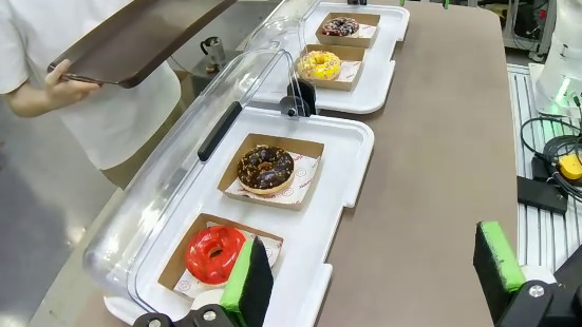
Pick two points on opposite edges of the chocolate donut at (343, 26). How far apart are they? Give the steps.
Real span ≈ 9.2 cm
Edges: (322, 26), (358, 26)
Span in pixels = 358 − 322 = 36 px
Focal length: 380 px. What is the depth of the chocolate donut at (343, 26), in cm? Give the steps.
Depth = focal length × real span ÷ span in pixels = 380 × 9.2 ÷ 36 = 97.1 cm
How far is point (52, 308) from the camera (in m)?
0.966
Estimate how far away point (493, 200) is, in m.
0.587
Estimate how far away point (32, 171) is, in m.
1.763
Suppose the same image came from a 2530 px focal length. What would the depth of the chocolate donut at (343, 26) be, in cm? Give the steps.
Depth = focal length × real span ÷ span in pixels = 2530 × 9.2 ÷ 36 = 646.6 cm
